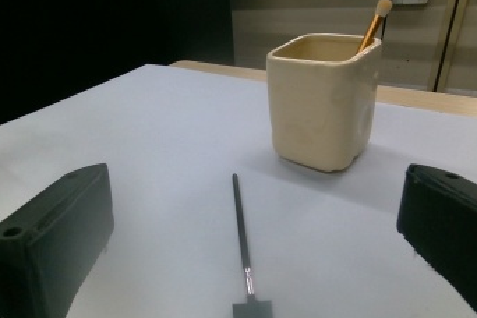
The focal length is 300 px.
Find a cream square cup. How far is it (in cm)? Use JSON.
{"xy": [322, 77], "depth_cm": 23.6}
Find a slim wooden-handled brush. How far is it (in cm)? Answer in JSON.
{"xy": [384, 4], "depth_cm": 25.4}
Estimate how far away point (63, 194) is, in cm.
6.7
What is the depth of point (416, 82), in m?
1.32
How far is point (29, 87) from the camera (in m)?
0.86
